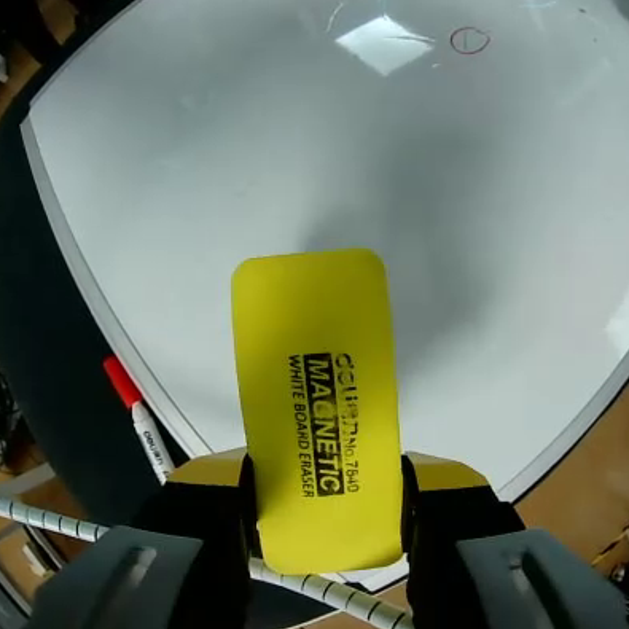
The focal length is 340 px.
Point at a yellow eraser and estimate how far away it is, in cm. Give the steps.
Location: (317, 398)
Opposite edges: (242, 419), (396, 406)
Size in the image = √((396 - 242)² + (419 - 406)²) = 155 px
Real size ≈ 4.6 cm
Depth = focal length · real size / size in the image = 340 · 4.6 / 155 = 10.1 cm
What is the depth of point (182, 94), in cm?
19.7
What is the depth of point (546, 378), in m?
0.180
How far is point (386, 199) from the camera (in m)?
0.187
